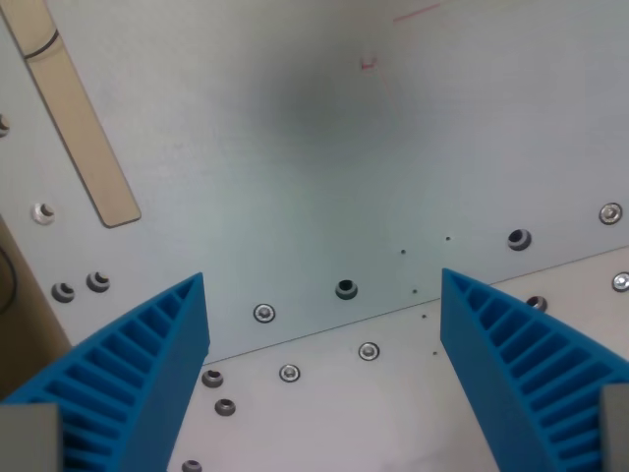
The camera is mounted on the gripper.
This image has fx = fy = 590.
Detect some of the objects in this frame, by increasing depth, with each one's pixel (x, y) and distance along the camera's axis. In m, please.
1. wooden strip: [30, 23], 0.390 m
2. metal screw: [4, 123], 0.412 m
3. metal screw: [42, 213], 0.435 m
4. metal screw: [610, 213], 0.442 m
5. metal screw: [518, 240], 0.448 m
6. metal screw: [97, 282], 0.454 m
7. metal screw: [61, 292], 0.457 m
8. metal screw: [346, 289], 0.459 m
9. metal screw: [263, 313], 0.465 m
10. metal screw: [540, 303], 0.467 m
11. wooden strip: [31, 337], 0.473 m
12. metal screw: [369, 351], 0.478 m
13. metal screw: [289, 373], 0.484 m
14. metal screw: [211, 379], 0.484 m
15. metal screw: [223, 407], 0.494 m

